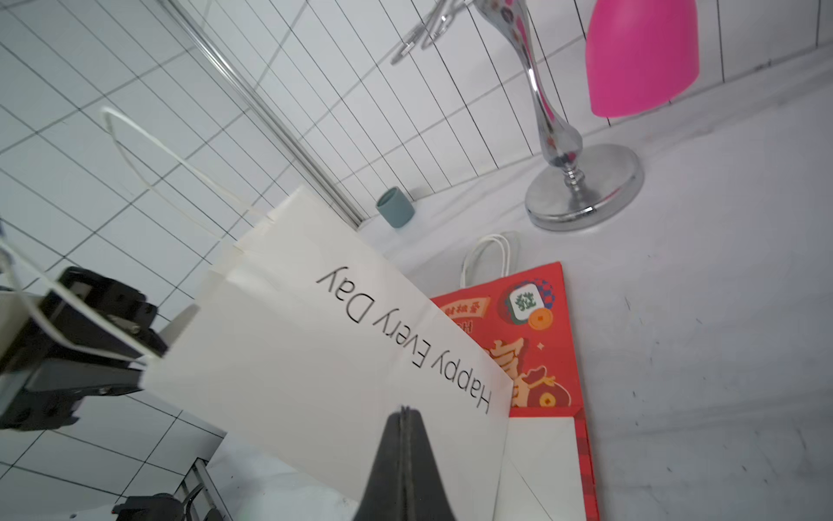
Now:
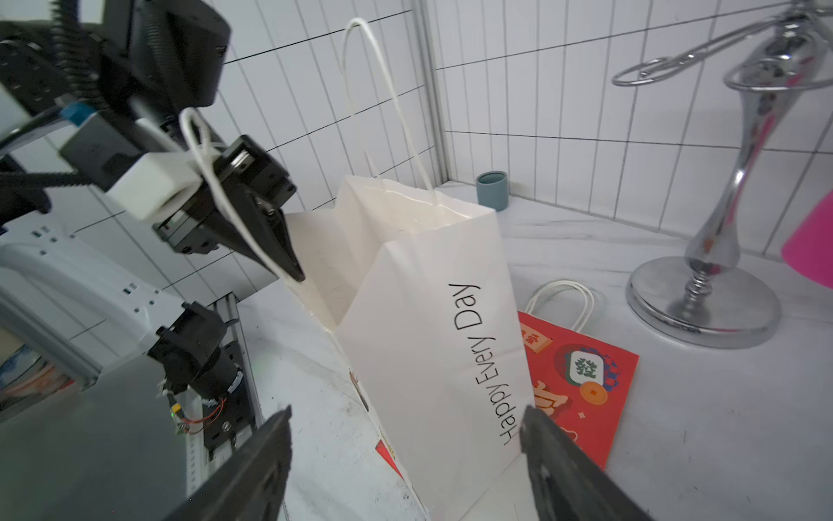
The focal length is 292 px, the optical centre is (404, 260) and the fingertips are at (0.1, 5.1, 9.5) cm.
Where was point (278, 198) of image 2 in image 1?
[139, 319]
